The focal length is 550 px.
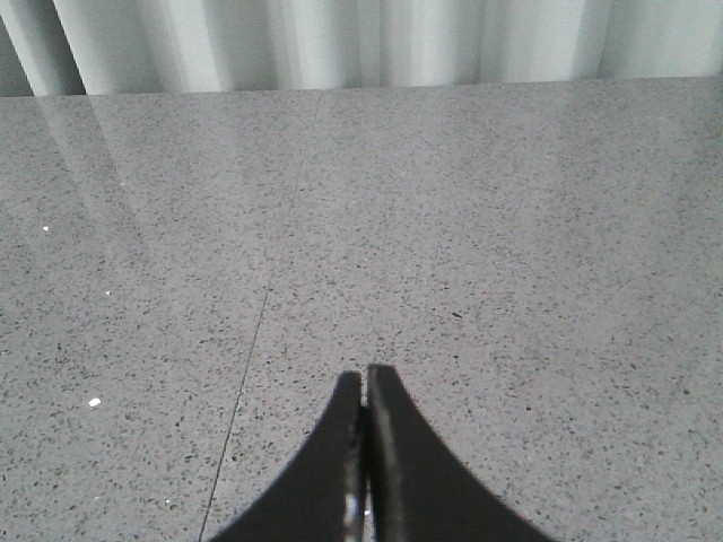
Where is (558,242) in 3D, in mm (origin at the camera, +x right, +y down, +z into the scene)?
(142, -11, 396)

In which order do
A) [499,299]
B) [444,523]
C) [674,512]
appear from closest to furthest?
[444,523] → [674,512] → [499,299]

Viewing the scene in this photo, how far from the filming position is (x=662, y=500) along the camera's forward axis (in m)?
0.250

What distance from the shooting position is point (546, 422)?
0.283 m

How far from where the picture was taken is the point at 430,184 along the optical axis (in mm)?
464

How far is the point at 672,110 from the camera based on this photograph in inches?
21.51

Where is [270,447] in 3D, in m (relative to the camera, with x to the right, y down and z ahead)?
(-0.044, 0.095, 0.280)

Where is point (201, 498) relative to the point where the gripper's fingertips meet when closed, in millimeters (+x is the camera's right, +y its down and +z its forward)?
(-76, 80, 145)

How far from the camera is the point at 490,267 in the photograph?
378 mm

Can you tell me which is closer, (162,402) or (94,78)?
(162,402)

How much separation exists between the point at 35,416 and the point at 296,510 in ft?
0.962

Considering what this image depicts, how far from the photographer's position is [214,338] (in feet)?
1.115

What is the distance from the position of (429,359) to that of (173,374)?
5.79 inches

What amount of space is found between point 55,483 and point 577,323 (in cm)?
29.3

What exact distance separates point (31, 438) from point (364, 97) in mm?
453

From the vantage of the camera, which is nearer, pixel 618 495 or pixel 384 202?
pixel 618 495

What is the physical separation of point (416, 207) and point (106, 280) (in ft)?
0.765

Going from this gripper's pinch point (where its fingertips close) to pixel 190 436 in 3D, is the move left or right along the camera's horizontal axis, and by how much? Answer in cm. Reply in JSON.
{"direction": "left", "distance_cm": 8.9}

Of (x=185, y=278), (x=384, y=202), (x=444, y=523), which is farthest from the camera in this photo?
(x=384, y=202)

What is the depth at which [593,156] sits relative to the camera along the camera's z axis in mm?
487

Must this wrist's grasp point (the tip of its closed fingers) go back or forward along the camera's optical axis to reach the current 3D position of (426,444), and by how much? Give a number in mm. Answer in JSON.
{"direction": "back", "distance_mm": 33}

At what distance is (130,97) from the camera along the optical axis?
2.098 feet

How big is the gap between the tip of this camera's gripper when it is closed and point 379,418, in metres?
0.026

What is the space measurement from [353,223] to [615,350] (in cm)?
20.2

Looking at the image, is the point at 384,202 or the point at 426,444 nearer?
the point at 426,444

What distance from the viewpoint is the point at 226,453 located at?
279mm

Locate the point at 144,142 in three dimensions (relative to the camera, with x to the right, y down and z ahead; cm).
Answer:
(-21.0, -11.3, 55.0)
